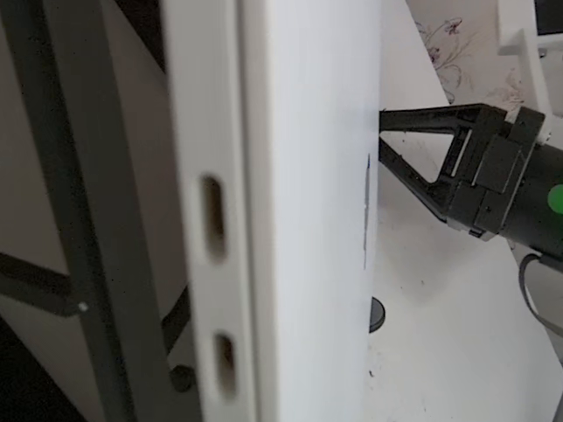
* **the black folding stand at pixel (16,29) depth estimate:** 0.096 m
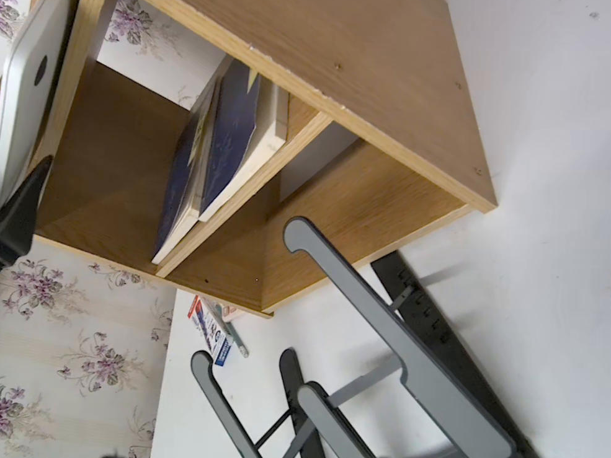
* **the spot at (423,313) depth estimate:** 0.365 m
